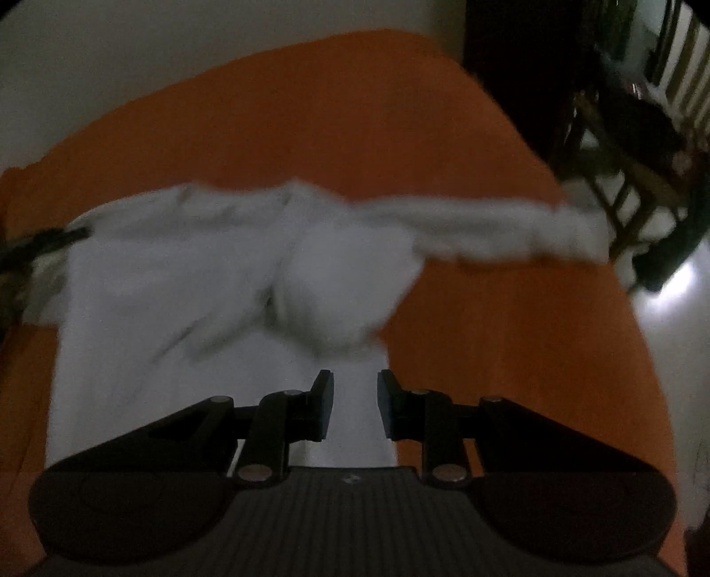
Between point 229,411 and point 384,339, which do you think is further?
point 384,339

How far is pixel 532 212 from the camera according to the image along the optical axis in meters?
0.328

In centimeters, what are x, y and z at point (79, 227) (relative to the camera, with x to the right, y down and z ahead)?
(-44.9, -11.9, 39.0)

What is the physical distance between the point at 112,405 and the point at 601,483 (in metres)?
0.427

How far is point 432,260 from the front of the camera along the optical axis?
34.4 cm

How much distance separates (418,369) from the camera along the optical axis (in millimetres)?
299

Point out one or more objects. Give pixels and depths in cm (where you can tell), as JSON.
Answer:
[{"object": "shiny floor", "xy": [674, 302]}, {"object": "white garment", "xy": [186, 284], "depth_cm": 35.2}, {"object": "orange bed sheet", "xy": [337, 115]}]

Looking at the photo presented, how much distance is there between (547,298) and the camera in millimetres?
306

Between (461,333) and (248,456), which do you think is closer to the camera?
(248,456)

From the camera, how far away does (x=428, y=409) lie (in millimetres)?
88

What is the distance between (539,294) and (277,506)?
341 mm

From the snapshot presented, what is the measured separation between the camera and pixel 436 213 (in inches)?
12.46

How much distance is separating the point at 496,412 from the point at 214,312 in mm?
317

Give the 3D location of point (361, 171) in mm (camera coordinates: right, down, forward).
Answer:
(11, -170, 413)

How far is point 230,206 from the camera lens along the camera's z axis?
1.223ft

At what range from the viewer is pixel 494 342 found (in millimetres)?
300

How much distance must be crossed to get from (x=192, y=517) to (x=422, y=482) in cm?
4.1
